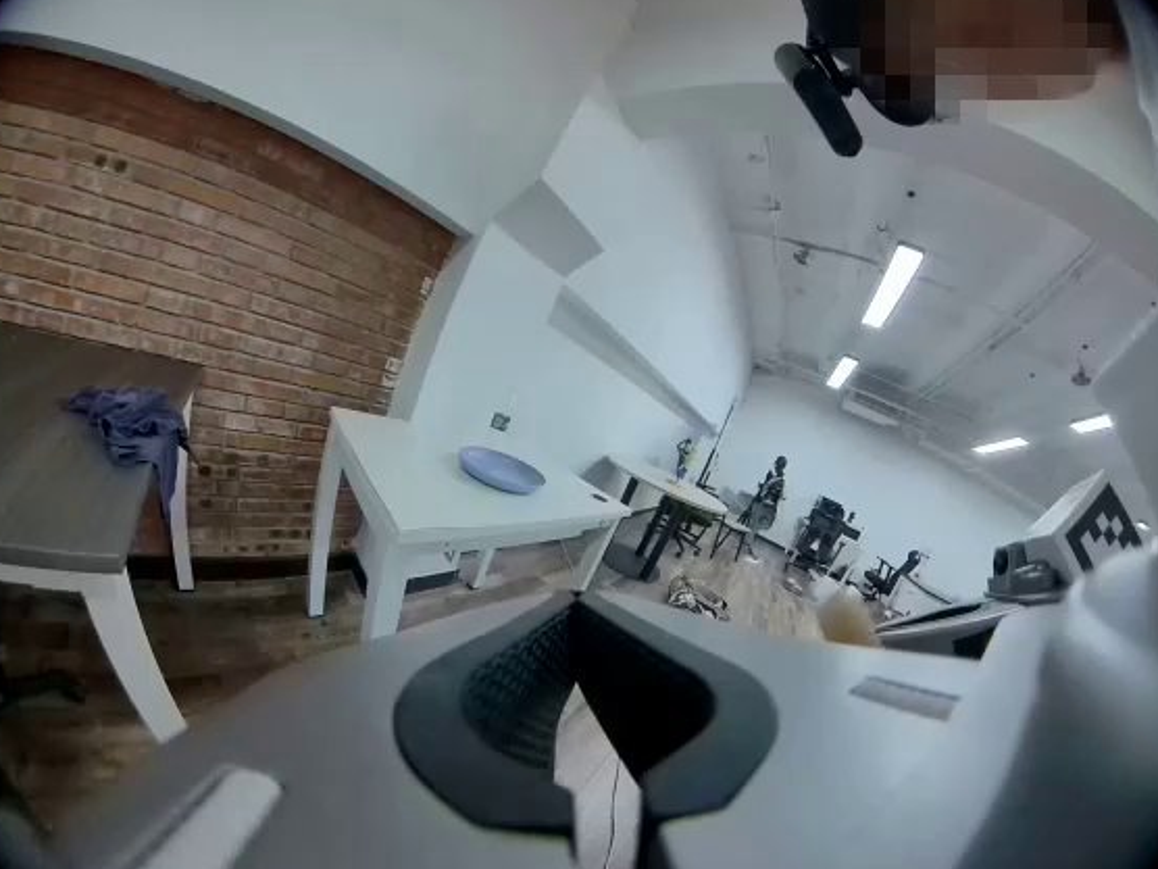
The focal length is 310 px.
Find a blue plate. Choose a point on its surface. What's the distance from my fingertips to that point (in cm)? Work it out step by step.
Where the fingertips would meet: at (593, 589), depth ≈ 11.0 cm
Blue plate: at (515, 472), depth ≈ 90.6 cm
Ahead = object depth − fingertip depth = 90.6 − 11.0 = 79.6 cm
Right of the fingertips ≈ -17.3 cm
Down from the fingertips ≈ 2.6 cm
Distance = √(ahead² + right² + down²) = √(79.6² + (-17.3)² + 2.6²) = 81.5 cm
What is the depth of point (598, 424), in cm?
222.8
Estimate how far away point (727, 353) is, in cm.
352.9
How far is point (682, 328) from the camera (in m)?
2.312
